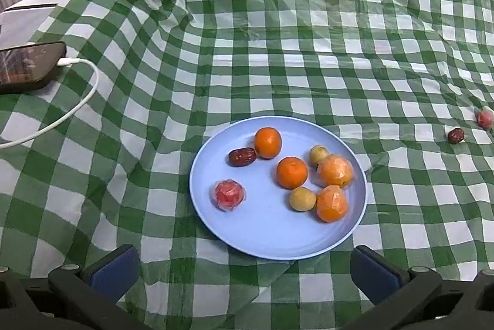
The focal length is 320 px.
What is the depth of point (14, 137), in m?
0.228
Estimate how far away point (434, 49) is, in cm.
52.7
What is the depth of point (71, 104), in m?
0.292
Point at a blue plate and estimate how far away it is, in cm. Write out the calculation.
Pixel: (256, 240)
Opposite edges: (188, 182), (366, 194)
Apparent size = sqrt((366 - 188)^2 + (194 - 182)^2) = 178 px
Physical size: about 19.5 cm
Distance = focal length * physical size / apparent size = 320 * 19.5 / 178 = 35.1 cm
